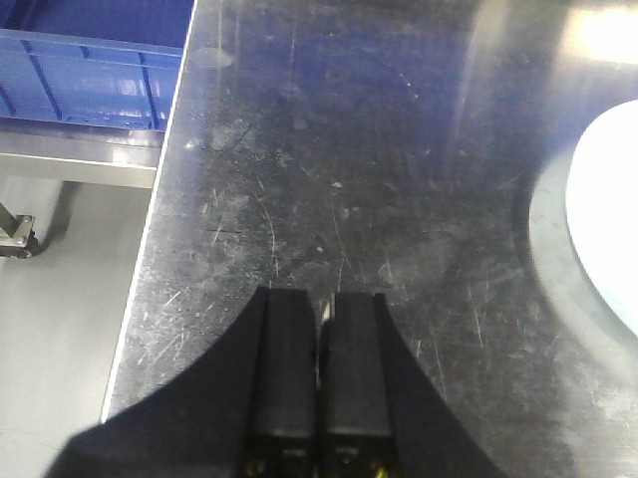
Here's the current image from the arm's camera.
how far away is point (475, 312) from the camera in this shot 24.7 cm
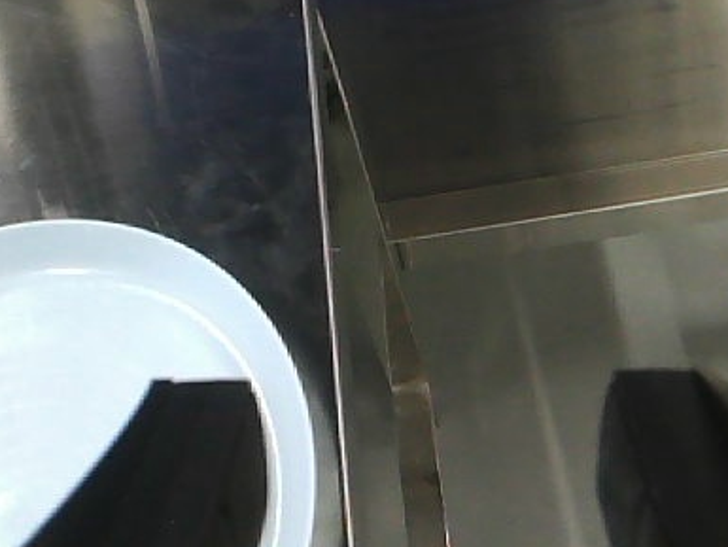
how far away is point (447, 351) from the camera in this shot 112.6 cm
